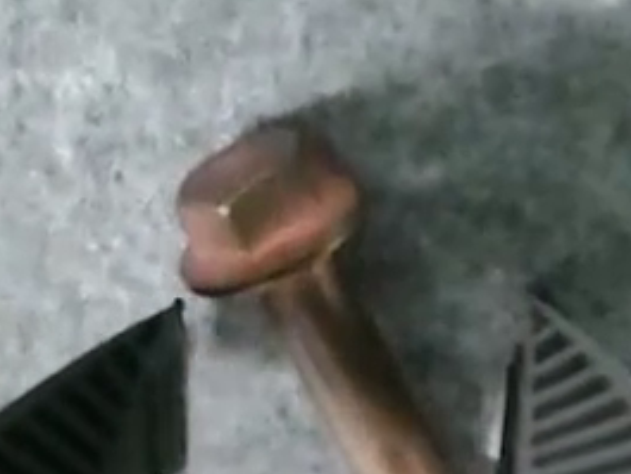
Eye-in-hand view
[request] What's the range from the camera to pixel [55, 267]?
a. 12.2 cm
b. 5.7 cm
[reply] a
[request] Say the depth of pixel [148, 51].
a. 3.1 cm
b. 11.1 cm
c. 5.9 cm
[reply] b
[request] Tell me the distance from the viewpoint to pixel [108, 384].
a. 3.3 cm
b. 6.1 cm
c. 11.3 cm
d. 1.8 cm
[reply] c
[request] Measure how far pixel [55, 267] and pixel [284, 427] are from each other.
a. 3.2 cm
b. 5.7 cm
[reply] a
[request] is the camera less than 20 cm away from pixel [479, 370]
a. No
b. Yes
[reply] b
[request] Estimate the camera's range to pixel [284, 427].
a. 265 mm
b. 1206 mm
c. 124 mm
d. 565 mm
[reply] c
